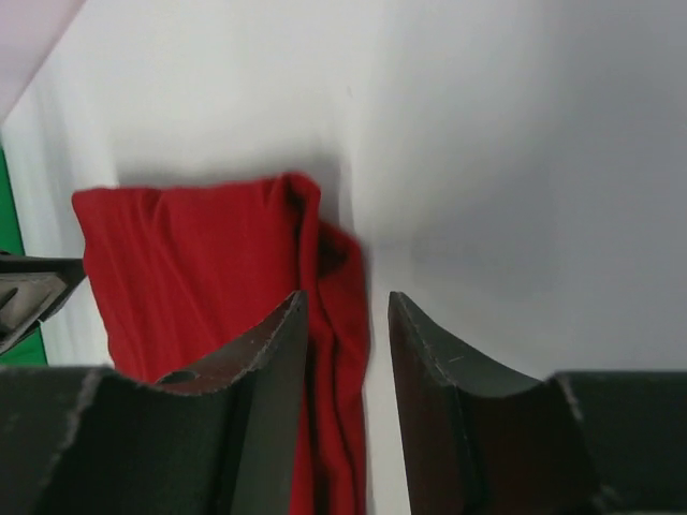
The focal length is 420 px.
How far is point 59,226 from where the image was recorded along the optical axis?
0.43 meters

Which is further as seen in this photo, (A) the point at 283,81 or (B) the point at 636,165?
(A) the point at 283,81

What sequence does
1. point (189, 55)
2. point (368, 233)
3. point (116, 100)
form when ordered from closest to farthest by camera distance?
point (368, 233) → point (189, 55) → point (116, 100)

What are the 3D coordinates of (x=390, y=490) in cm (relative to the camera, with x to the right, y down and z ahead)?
(1.8, 9.7, 17.5)

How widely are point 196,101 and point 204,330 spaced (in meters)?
0.13

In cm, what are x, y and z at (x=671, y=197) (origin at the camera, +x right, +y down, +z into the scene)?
(7.9, -1.5, 10.1)

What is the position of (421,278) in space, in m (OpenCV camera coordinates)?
(0.026, 0.006, 0.151)

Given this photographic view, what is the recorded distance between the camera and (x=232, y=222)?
0.633 feet

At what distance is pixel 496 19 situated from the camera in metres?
0.12

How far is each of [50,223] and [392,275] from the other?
0.44 metres

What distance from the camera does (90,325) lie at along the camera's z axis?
0.42 metres

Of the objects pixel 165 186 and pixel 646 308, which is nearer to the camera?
pixel 646 308

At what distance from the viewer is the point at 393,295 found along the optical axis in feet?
0.45

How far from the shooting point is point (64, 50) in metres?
0.34

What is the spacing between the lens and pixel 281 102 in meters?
0.19

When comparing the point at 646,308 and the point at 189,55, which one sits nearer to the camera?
the point at 646,308

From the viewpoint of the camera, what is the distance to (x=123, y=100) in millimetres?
287

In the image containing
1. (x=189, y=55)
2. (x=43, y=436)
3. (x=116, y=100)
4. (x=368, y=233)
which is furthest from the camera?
(x=116, y=100)

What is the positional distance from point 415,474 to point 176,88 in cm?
23.8

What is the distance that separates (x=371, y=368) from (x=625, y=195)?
0.11 m

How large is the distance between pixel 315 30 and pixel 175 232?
12.6 cm

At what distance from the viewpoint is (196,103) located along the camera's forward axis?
23.1cm

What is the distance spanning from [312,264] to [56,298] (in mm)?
297
